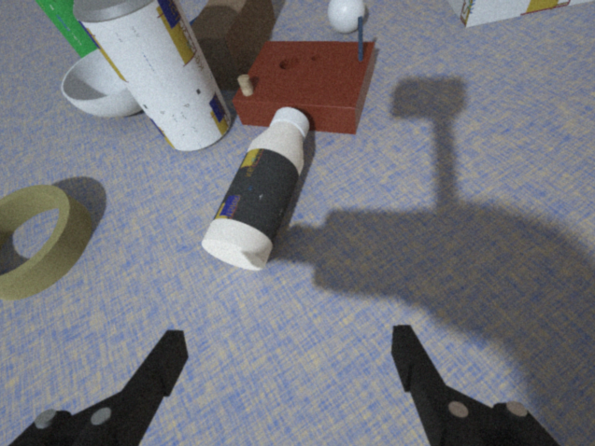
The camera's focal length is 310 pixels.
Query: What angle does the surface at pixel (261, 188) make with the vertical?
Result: 64 degrees.
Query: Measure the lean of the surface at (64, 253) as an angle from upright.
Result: 0 degrees.
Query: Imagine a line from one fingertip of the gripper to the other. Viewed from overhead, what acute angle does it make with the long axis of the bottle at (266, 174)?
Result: 72 degrees.
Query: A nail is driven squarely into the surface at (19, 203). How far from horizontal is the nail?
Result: 0 degrees.
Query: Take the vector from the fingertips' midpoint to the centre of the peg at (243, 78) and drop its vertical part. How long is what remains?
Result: 9 inches.
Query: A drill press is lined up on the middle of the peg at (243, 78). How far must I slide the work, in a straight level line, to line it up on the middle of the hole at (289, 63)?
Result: 2 inches.
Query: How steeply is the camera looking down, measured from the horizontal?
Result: 58 degrees.
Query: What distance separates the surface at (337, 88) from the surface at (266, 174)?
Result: 4 inches.
